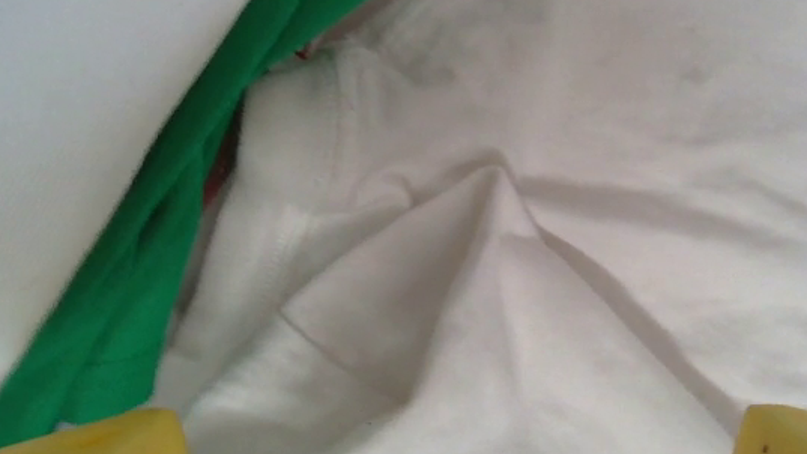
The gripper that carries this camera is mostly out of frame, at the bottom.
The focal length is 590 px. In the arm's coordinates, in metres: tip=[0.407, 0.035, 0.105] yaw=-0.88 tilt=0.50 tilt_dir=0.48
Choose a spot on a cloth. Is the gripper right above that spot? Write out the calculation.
Cloth: at (597, 202)
Spot straight below the gripper: (427, 343)
Error right in the image ≈ 0.054 m
Error up in the image ≈ 0.042 m
Image right, in the arm's axes = (cos(yaw), sin(yaw)) = (cos(-0.88), sin(-0.88)) = (0.637, -0.771)
Image up, in the arm's axes = (-sin(yaw), cos(yaw)) = (0.771, 0.637)
Move = error right * image right + error up * image up = 0.054 * (0.637, -0.771) + 0.042 * (0.771, 0.637) = (0.067, -0.015) m
New position = tip + move = (0.407, 0.035) + (0.067, -0.015) = (0.474, 0.020) m
Length of the move = sqrt(0.067^2 + (-0.015)^2) = 0.069 m
Lined up (within 0.02 m)? 0.069 >= 0.02, so no
